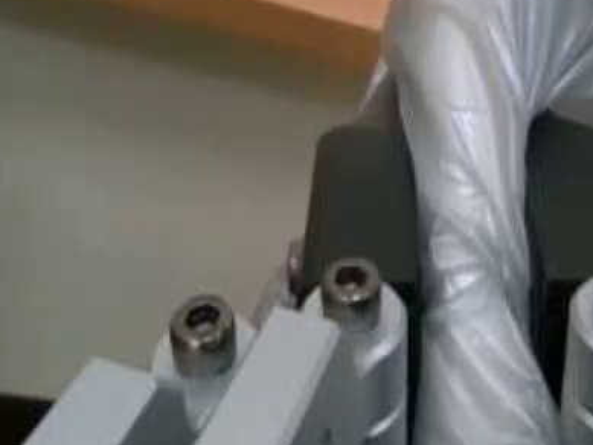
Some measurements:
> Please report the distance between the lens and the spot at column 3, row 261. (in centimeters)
31
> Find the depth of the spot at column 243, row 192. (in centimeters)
31
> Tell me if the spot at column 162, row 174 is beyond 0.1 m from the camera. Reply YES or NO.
YES
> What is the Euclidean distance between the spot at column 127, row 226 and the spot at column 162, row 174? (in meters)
0.02
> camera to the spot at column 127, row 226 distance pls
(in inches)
12
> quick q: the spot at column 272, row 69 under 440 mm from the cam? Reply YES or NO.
YES
